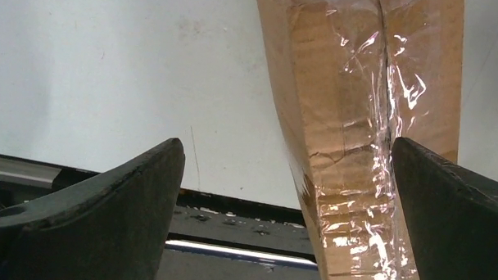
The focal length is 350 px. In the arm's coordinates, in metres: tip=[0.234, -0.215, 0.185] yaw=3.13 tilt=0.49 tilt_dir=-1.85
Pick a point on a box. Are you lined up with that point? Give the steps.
Box: at (364, 21)
Spot straight below the gripper: (260, 45)
Offset right in the image ≈ 0.031 m
Offset up in the image ≈ 0.050 m
Image right, in the arm's axes = (cos(yaw), sin(yaw)) = (cos(3.13), sin(3.13)) = (-1.000, 0.012)
Image up, in the arm's axes = (-sin(yaw), cos(yaw)) = (-0.012, -1.000)
Move = offset right × image right + offset up × image up = 0.031 × (-1.000, 0.012) + 0.050 × (-0.012, -1.000) = (-0.032, -0.050) m
Goal = tip + move = (0.234, -0.215) + (-0.032, -0.050) = (0.202, -0.265) m
Distance to move = √((-0.032)² + (-0.050)²) = 0.059 m
Lined up (within 0.02 m)? 0.059 ≥ 0.02, so no
